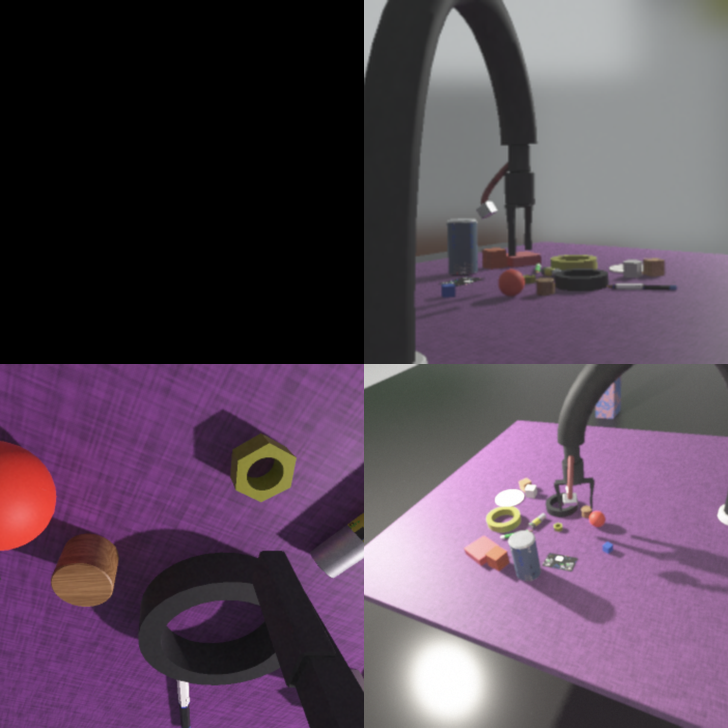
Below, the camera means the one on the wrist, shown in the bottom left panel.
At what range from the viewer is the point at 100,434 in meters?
0.133

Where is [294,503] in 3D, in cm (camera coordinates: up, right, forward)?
(2.3, 6.0, 16.3)

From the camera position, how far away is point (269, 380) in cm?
12.2

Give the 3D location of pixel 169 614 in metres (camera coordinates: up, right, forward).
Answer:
(-0.039, -0.008, 0.178)

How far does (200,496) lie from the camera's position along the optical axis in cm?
15.7

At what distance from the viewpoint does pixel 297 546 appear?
7.18 inches

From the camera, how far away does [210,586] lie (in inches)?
6.50

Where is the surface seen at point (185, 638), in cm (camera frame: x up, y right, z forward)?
(-6.8, 0.2, 23.4)

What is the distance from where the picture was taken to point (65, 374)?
11.6 centimetres

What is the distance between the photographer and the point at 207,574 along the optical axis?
6.67 inches

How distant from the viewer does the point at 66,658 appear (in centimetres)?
24.5

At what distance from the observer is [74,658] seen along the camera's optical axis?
0.806 ft
